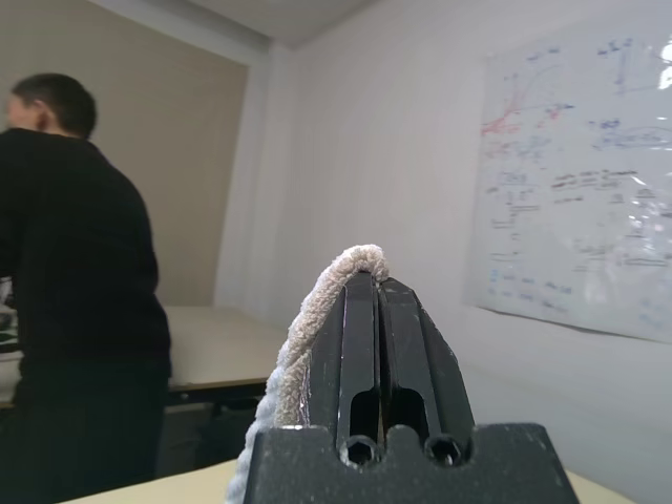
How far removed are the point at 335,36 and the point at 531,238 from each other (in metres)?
1.81

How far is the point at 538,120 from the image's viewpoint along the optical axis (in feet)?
4.78

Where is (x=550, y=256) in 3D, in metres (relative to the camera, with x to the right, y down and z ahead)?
(0.730, 0.010, 1.378)

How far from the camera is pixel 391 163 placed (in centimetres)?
202.5

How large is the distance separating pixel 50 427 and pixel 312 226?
176.9 cm

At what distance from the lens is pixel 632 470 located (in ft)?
3.77

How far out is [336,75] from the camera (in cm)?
246.2

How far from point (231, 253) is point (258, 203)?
0.40m

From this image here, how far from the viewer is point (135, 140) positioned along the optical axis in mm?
2461

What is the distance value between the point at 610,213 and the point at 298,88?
211.7 cm

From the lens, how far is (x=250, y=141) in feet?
9.47

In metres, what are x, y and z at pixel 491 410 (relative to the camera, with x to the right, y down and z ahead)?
(0.574, 0.564, 1.484)

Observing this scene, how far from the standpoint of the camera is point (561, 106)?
4.586 ft

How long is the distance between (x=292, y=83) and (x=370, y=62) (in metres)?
0.77

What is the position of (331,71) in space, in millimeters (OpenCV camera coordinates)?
(-7, -1106, 2506)

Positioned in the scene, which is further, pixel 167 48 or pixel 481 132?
pixel 167 48

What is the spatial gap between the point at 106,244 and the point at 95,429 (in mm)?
420

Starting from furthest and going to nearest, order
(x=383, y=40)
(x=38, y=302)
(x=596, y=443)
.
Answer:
(x=383, y=40)
(x=596, y=443)
(x=38, y=302)

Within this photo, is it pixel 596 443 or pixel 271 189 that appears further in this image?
pixel 271 189

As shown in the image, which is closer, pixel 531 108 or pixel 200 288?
pixel 531 108

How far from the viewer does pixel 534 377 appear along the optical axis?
4.514 feet

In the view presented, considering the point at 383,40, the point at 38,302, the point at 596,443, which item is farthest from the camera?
the point at 383,40

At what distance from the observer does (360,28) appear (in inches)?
91.55
